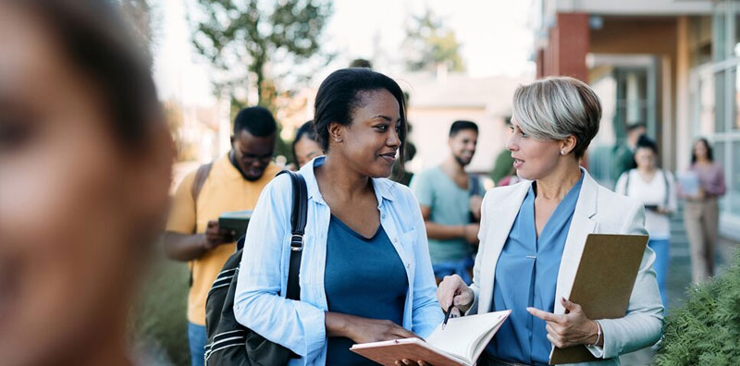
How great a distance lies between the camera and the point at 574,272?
2.58 m

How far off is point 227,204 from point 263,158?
0.37 m

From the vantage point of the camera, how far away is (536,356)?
8.70 feet

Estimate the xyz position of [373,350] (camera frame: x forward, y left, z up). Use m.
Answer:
(2.23, -0.01, -0.55)

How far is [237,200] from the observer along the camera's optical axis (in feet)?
13.6

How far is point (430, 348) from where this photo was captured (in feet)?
7.10

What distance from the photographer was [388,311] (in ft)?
8.43

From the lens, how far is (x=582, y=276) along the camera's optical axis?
2.42 m

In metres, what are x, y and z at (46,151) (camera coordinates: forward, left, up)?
(0.53, 0.25, 0.02)

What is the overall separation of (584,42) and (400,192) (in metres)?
10.4

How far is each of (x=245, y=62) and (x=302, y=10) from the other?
1.60 m

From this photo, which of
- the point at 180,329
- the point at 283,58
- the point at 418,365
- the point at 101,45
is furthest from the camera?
the point at 283,58

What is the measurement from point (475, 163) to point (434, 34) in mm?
37552

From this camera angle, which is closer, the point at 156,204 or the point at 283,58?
the point at 156,204

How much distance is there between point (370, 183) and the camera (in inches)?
112

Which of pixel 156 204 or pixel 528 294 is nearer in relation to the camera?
pixel 156 204

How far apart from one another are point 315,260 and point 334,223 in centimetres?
19

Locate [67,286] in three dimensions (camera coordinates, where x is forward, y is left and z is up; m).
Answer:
(0.53, 0.24, -0.08)

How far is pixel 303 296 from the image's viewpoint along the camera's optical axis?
95.8 inches

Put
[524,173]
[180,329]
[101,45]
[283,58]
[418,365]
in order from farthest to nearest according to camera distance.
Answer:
[283,58] > [180,329] > [524,173] > [418,365] > [101,45]

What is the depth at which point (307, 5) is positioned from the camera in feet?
46.0

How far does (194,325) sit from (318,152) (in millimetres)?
1471

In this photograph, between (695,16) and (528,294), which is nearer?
(528,294)
